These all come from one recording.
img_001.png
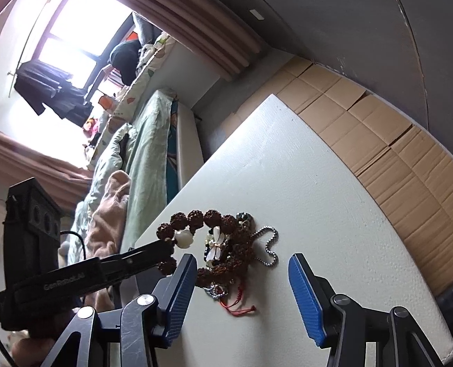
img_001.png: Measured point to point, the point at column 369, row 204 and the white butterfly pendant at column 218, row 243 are 14.0 cm apart.
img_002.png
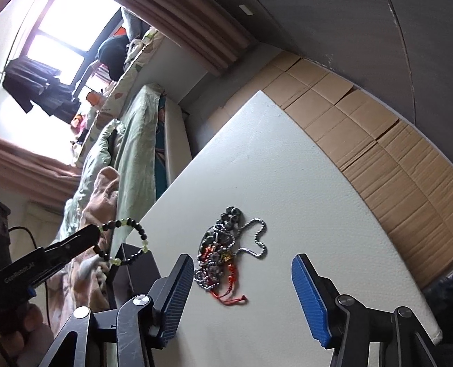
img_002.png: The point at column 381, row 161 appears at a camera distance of 51.1 cm.
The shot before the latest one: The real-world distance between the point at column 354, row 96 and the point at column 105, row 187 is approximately 106.3 cm.
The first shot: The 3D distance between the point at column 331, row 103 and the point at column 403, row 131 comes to 34.4 cm.
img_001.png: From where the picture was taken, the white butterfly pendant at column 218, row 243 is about 20.1 cm away.
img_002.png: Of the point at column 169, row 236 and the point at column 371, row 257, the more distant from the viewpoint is the point at column 169, row 236.
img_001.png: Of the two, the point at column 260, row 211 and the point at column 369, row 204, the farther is the point at column 260, row 211.
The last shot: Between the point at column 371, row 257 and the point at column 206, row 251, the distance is 17.3 cm.
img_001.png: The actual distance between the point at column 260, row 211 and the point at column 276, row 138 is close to 9.0 cm.
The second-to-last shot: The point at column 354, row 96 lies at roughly 68.5 cm from the camera.
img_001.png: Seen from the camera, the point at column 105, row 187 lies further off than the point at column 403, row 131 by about 30.6 cm.
